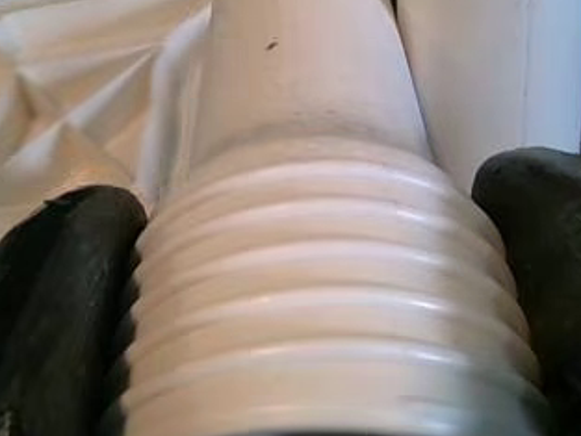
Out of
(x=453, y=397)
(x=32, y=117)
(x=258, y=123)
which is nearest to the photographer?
(x=453, y=397)

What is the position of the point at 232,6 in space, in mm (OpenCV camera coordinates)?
(-9, -32, 111)

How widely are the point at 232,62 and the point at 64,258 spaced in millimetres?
42

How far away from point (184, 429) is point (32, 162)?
328 mm

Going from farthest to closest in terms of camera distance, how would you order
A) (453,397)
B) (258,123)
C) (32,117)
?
(32,117) → (258,123) → (453,397)

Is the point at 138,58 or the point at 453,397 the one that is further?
the point at 138,58

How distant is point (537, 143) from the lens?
10.6 centimetres

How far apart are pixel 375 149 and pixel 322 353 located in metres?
0.03

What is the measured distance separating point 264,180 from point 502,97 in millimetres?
45

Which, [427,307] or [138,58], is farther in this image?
[138,58]

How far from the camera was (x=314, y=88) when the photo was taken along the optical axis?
9.4 centimetres

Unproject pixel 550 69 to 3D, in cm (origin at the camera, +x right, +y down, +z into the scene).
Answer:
(3.5, -2.0, 10.1)

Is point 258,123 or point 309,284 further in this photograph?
point 258,123

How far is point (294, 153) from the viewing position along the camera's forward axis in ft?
0.25

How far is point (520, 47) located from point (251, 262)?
5.3cm

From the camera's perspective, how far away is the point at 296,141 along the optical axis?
7.8 centimetres

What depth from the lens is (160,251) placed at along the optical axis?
0.248ft

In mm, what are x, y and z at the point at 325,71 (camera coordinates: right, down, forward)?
(5, -19, 95)

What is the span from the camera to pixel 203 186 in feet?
0.25

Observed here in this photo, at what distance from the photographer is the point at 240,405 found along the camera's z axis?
0.06m

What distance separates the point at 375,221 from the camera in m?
0.07

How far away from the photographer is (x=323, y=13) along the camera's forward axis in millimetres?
101

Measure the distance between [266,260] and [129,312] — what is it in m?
0.01
